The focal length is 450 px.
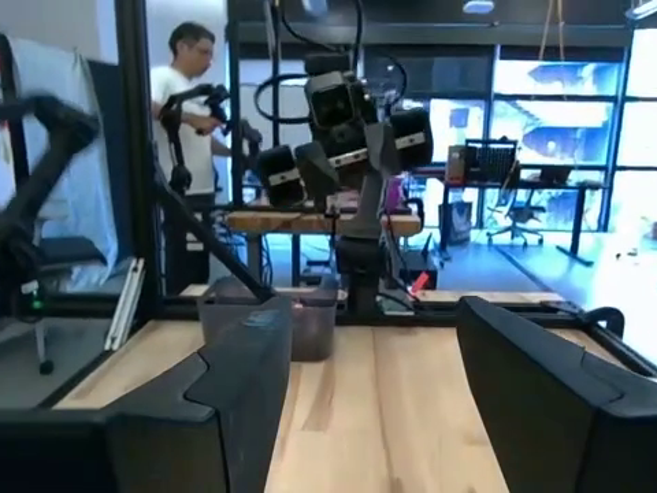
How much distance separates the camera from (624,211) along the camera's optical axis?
4.03 m

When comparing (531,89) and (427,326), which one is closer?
(427,326)

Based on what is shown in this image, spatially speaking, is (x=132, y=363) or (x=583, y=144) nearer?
(x=132, y=363)

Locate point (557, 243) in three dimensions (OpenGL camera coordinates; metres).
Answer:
(2.258, 0.034, -4.264)

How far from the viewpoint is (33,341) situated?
9.217 feet

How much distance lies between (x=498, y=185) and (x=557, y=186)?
0.54m

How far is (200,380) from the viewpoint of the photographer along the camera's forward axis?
0.07 meters

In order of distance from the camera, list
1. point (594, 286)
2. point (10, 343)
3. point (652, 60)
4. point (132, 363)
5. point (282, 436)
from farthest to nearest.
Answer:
point (652, 60) > point (594, 286) > point (10, 343) > point (132, 363) > point (282, 436)

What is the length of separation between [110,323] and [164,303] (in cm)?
9.6

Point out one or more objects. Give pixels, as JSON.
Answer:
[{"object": "standing person", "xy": [190, 110]}]

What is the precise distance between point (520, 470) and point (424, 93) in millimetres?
4005

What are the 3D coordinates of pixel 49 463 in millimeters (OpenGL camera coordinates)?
(-22, -17, -35)

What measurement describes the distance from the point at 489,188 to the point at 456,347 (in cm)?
357.8

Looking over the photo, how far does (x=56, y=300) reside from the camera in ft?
2.63

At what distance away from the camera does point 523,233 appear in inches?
166.16

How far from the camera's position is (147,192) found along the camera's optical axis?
2.420 ft

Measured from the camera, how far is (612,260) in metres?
4.28

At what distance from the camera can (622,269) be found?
4.00 m
